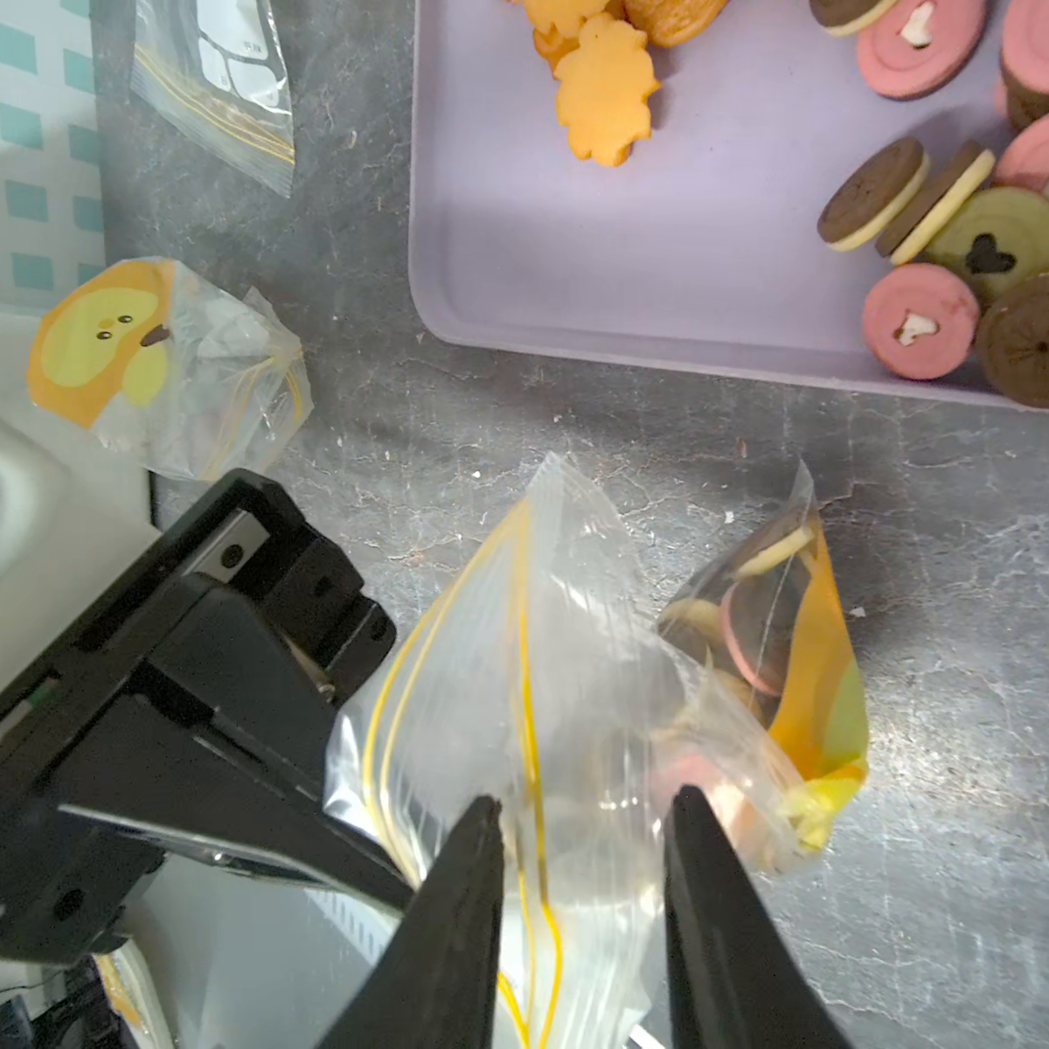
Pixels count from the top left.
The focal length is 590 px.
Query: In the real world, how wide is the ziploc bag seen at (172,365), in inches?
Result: 4.3 inches
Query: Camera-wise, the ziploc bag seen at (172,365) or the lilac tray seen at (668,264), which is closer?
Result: the lilac tray
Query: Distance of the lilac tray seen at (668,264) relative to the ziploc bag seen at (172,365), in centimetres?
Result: 28.6 centimetres
